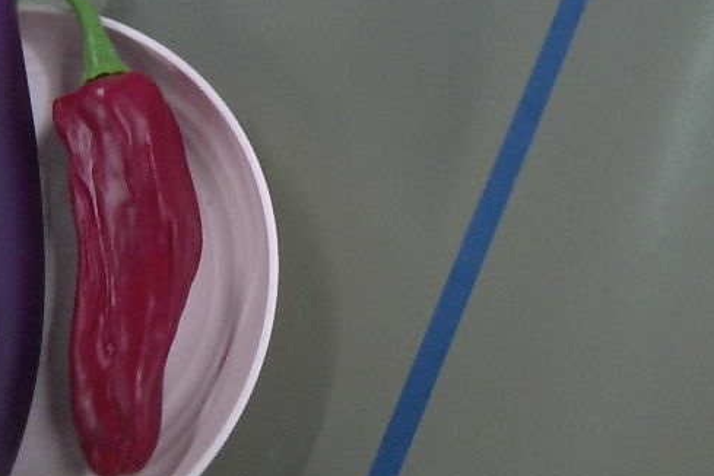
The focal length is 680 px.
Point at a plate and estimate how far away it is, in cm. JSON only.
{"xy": [224, 333], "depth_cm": 23.8}
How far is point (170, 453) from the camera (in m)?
0.224
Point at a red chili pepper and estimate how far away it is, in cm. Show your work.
Pixel: (136, 210)
Endpoints: (101, 23), (152, 452)
Size in pixels = sqrt((152 - 101)^2 + (452 - 23)^2) = 432 px
Physical size ≈ 14.4 cm
Depth = focal length * physical size / size in pixels = 680 * 14.4 / 432 = 22.7 cm
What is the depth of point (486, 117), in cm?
26.5
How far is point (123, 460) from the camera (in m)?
0.214
